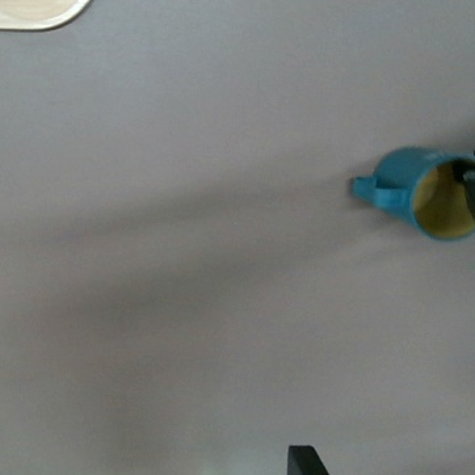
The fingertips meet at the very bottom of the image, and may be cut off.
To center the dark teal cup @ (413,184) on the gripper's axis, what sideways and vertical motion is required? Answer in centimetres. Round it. Aligning the claw with the dark teal cup @ (413,184) in the end effector's frame takes 23 cm to the right and 11 cm up.
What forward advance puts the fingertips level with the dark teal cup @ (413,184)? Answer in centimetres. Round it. Roughly 31 cm.
